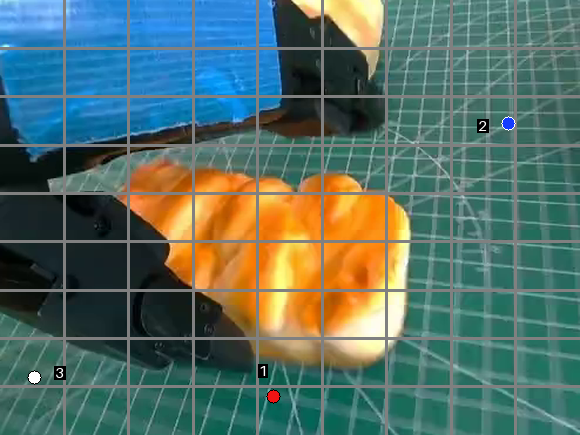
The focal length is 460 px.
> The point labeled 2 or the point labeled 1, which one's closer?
The point labeled 1.
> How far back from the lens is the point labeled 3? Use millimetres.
175 mm.
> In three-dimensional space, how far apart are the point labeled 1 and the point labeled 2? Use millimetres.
144 mm.
